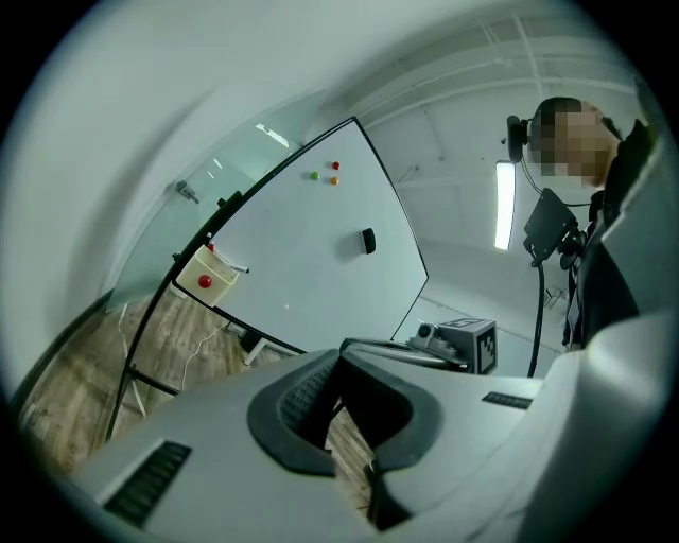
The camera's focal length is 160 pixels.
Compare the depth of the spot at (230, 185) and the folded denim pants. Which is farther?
I can't tell, because I don't see any folded denim pants.
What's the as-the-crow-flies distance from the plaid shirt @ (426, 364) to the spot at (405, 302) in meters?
I can't answer that: there isn't a plaid shirt in the photo.
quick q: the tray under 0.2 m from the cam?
Nope.
